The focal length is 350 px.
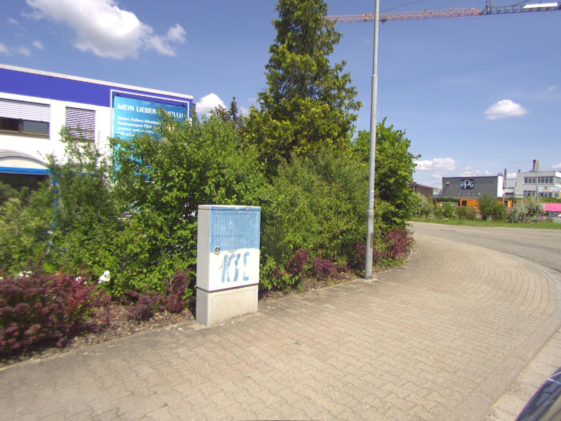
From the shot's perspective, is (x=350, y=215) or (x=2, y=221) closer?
(x=2, y=221)

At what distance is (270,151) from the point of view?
30.2 ft

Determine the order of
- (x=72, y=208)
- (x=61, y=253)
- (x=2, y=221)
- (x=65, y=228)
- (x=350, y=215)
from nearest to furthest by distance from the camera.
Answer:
(x=2, y=221), (x=61, y=253), (x=65, y=228), (x=72, y=208), (x=350, y=215)

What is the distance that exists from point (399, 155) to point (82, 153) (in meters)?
7.49

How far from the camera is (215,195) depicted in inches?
212

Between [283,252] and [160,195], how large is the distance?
2411 mm

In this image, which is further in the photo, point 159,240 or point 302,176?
point 302,176

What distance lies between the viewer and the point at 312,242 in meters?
6.64

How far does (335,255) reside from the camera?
709 cm

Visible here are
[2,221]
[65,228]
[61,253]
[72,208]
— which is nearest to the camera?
[2,221]

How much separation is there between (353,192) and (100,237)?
16.2 ft

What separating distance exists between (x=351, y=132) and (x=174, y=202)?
8.33m

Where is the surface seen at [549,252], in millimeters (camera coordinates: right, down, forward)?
(8312, 1237, 10809)

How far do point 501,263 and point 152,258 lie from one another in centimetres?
803

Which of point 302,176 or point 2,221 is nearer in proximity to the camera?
point 2,221

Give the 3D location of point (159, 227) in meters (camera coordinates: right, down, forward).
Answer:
(-1.75, 0.23, 5.04)

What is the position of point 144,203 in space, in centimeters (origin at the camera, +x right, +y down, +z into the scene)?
(-198, -10, 505)

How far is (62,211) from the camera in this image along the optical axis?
579 centimetres

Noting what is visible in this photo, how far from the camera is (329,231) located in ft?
23.7

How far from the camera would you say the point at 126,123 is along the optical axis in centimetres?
1479

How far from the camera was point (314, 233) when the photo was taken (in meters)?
7.34

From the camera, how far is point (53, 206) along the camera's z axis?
6.56 metres

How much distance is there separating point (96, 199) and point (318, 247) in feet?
15.3
